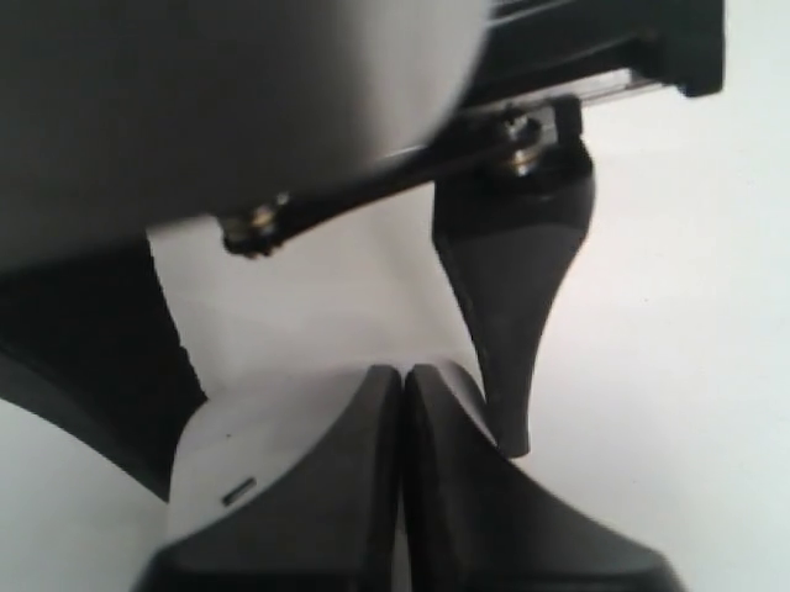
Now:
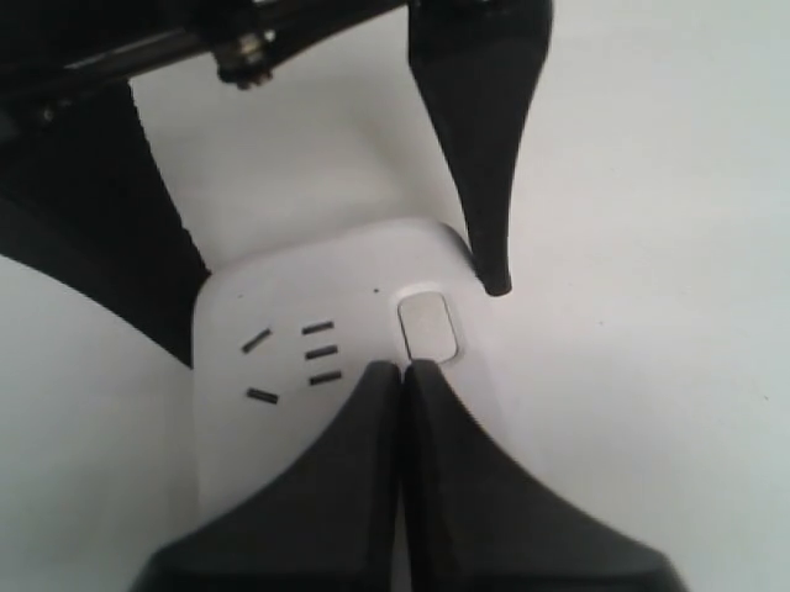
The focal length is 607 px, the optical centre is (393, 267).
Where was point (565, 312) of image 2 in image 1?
hidden
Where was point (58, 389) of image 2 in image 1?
[39, 570]
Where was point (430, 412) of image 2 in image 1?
on the gripper
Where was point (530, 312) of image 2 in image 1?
hidden
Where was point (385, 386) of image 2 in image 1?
on the gripper
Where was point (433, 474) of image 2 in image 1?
on the gripper
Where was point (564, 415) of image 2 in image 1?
out of view
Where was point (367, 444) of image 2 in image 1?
on the gripper
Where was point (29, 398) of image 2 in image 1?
out of view
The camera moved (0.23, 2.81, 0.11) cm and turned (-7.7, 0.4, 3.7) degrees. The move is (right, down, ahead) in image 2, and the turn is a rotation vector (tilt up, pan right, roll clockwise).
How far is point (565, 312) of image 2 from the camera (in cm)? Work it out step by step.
Match in image 1: hidden, so can't triangulate
Estimated depth ≈ 15.4 cm
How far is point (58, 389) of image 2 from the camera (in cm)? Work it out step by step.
Match in image 1: (39, 570)
Lens distortion: small
Corrected for the turn = (39, 570) rotated by (7.7, -0.4, -3.7) degrees = (70, 496)
Parallax in y = 496 − 389 = 107 px
Pixels from centre = 496 − 267 = 229 px
Depth = (focal length × move down − pixels from centre × move ahead) / parallax = (607 × 2.81 − 229 × 0.11) / 107 = (1705.67 − 25.19) / 107 = 1680.48 / 107 = 15.7 cm
